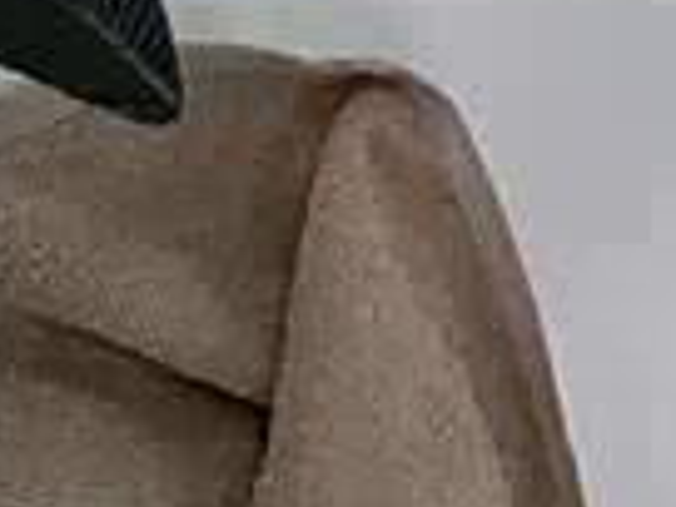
Determine whether the spot at pixel column 574, row 395 is located at a distance greater than 200mm from the camera. Reply YES or NO.
Answer:
YES
What's the distance from my viewpoint to the spot at pixel column 569, row 171?
Answer:
About 383mm
what depth is the spot at pixel column 260, row 151 at
Answer:
About 275mm
Measure how far the spot at pixel column 320, row 375 and the spot at pixel column 201, row 275 are from each other.
Answer:
About 37mm
Would you say the spot at pixel column 320, row 375 is behind the spot at pixel column 589, row 400, depth-wise, from the camera's view? Reply YES or NO.
Answer:
NO
How far does the camera sit from the spot at pixel column 360, row 67?
Answer:
About 259mm
